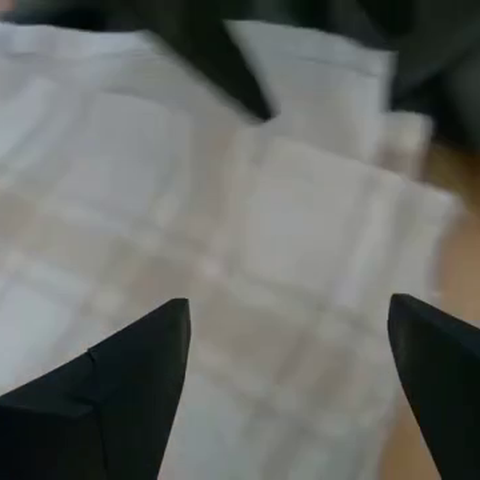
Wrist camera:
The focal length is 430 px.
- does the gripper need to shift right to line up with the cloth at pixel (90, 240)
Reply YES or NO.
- NO
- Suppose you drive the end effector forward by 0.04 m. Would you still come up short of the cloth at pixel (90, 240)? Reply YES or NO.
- YES
